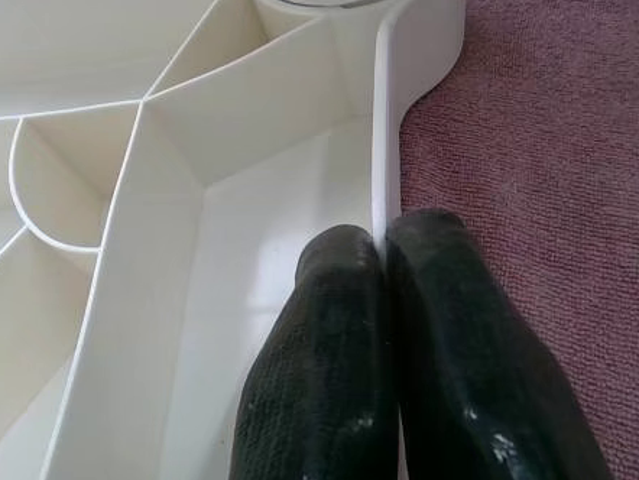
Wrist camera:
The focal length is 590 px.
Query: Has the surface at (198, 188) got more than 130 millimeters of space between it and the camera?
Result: yes
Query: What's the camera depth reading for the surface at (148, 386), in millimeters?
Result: 125
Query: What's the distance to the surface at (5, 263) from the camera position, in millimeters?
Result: 136
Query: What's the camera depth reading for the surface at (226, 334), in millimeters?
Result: 136
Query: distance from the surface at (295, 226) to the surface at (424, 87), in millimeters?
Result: 47
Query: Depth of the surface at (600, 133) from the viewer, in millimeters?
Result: 131
